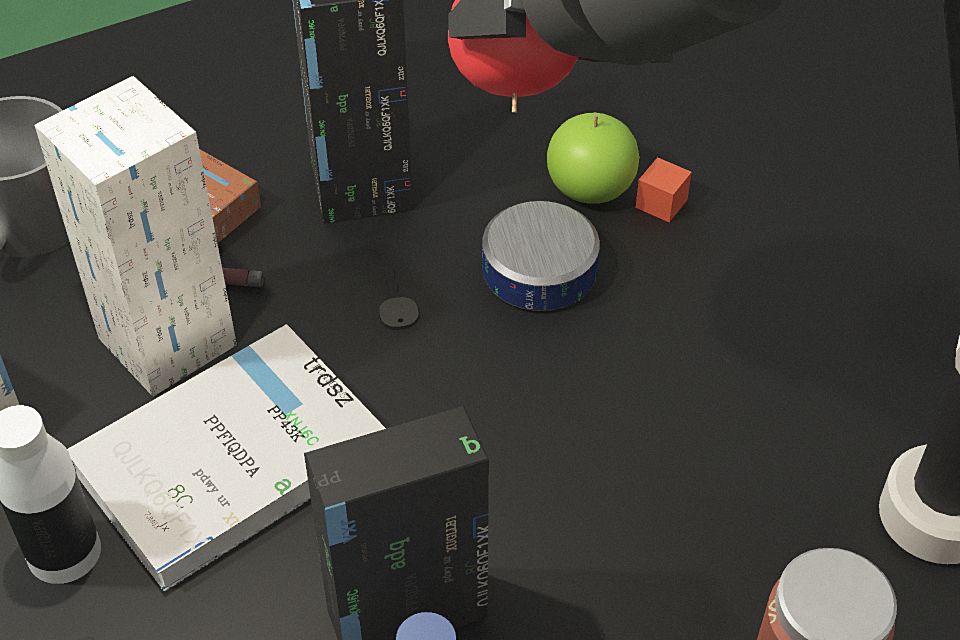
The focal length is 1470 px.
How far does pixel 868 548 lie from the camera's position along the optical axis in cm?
93.3

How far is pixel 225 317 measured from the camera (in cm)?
101.4

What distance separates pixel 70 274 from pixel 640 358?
0.42 meters

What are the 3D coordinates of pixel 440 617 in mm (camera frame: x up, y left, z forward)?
(-150, 20, 744)

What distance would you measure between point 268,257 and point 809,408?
0.41 metres

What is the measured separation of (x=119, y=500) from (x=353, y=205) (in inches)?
11.90

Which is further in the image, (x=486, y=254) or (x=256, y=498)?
(x=486, y=254)

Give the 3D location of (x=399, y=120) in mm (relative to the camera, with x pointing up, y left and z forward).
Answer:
(144, 58, 1060)

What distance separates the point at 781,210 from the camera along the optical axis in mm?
1131

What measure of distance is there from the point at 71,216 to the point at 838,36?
685 mm

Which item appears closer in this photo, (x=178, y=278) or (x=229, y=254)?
(x=178, y=278)

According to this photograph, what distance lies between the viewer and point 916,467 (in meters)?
0.93

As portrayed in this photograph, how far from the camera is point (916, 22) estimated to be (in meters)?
1.28

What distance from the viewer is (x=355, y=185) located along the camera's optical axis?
1098 mm

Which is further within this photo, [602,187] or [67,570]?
[602,187]

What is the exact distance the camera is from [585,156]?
108.9 centimetres

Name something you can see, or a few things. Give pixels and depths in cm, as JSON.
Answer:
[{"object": "book", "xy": [218, 454], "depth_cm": 95.3}]

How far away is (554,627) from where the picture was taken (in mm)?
896
